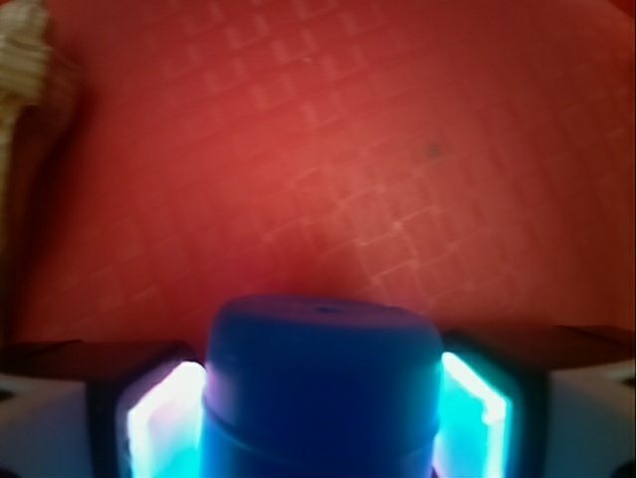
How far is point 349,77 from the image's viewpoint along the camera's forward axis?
0.259 feet

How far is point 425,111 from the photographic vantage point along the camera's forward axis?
0.251ft

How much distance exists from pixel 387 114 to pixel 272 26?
3.7cm

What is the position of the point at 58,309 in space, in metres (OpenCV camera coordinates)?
(-0.067, 0.018, 0.086)

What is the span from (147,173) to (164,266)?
0.024 metres

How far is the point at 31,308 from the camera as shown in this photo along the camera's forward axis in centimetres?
8.7

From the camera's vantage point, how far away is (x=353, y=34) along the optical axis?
7.9 centimetres

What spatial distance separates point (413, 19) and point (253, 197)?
0.194 feet

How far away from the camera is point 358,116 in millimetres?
78

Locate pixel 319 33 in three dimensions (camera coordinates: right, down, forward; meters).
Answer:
(0.004, -0.053, 0.080)

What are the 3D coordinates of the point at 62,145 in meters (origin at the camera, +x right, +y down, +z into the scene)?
(-0.067, -0.027, 0.086)

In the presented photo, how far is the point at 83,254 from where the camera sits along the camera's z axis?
0.281 feet

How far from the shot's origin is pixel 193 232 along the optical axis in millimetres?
82

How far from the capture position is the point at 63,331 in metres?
0.086

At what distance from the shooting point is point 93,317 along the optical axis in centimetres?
8.5

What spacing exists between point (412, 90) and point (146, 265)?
7.9 centimetres

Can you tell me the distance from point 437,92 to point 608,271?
0.193ft
